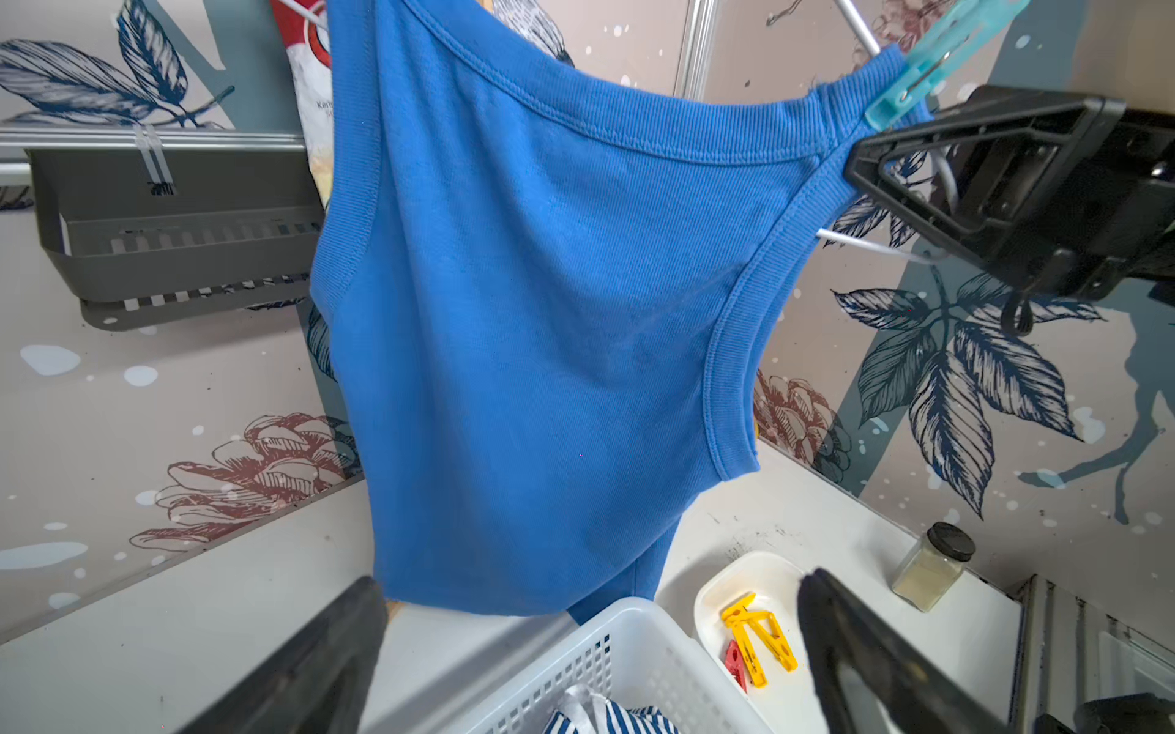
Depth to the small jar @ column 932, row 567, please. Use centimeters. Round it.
50 centimeters.
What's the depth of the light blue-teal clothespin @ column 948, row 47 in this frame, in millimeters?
166 millimeters.
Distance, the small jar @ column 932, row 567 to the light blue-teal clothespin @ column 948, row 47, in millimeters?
555 millimeters.
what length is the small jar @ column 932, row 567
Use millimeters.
109 millimeters.
